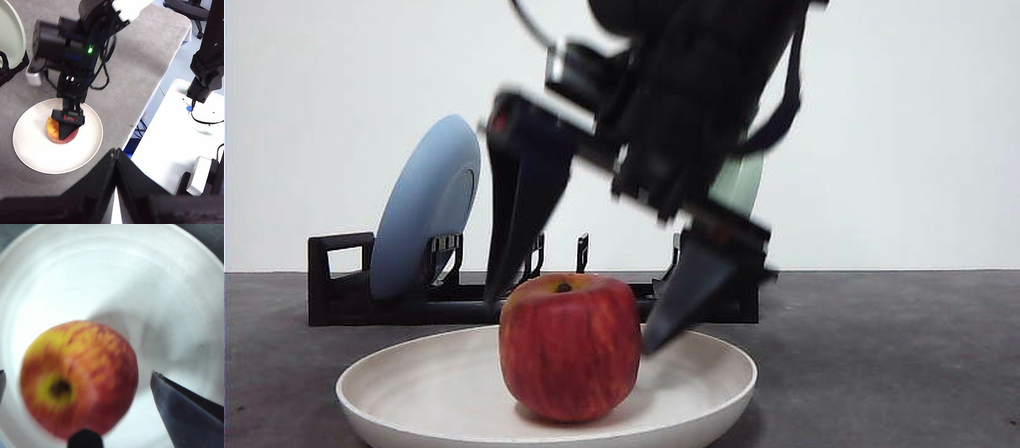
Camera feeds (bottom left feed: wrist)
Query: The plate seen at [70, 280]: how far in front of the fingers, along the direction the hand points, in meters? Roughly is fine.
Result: 0.06 m
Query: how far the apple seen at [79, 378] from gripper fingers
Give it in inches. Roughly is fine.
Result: 1 in
